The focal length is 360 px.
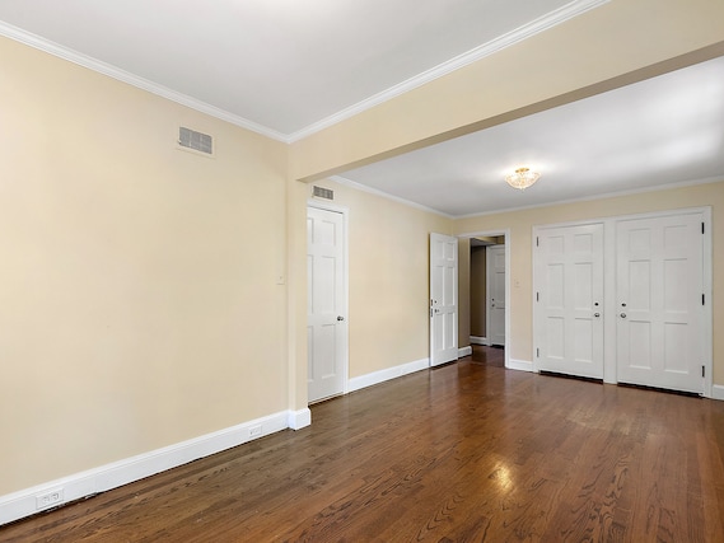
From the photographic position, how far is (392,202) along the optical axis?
5.33 m

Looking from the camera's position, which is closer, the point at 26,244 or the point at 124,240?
the point at 26,244

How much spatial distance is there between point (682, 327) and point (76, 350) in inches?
251

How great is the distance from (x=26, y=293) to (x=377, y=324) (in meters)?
3.74

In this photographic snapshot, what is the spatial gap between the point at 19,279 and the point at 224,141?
1.69m

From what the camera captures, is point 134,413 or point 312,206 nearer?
point 134,413

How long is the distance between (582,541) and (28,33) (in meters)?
4.16

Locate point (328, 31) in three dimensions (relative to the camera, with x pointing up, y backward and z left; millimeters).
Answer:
(1350, -1993, 189)

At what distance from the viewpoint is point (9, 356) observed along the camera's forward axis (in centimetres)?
195

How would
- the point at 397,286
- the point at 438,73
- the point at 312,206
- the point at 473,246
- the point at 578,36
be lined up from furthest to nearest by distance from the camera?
the point at 473,246, the point at 397,286, the point at 312,206, the point at 438,73, the point at 578,36

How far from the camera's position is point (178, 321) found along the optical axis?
2627mm

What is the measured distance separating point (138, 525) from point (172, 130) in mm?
2583

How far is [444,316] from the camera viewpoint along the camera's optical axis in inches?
246

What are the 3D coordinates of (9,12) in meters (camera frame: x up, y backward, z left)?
(1.38, -1.83, 1.88)

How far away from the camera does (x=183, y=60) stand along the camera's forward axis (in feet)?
7.33

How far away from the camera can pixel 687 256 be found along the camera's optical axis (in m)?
4.64

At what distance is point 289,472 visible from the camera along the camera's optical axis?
8.39ft

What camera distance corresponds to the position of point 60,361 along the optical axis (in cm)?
211

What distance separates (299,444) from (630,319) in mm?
4734

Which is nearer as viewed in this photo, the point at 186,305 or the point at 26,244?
the point at 26,244

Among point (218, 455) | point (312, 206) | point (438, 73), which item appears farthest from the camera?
point (312, 206)

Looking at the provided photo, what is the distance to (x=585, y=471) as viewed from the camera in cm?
265

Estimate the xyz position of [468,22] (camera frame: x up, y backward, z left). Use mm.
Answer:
(1344, -1938, -573)
